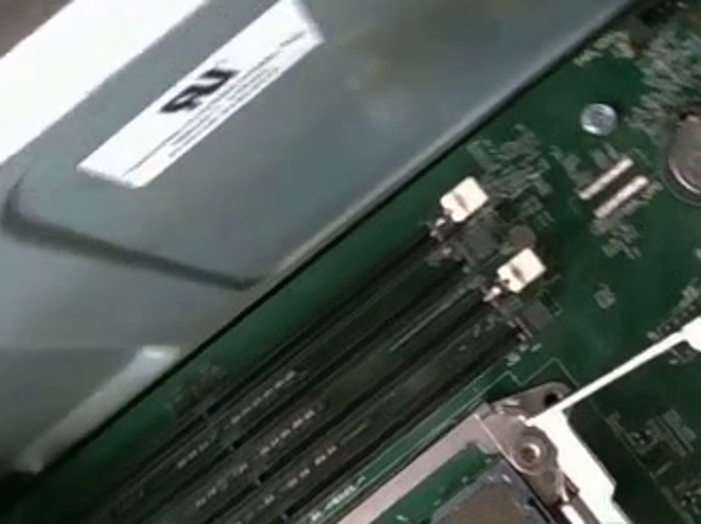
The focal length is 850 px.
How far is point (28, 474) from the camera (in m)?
0.205
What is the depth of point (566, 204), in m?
0.206
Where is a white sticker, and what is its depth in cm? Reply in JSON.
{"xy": [275, 41], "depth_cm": 9.8}
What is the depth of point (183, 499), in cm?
20.0
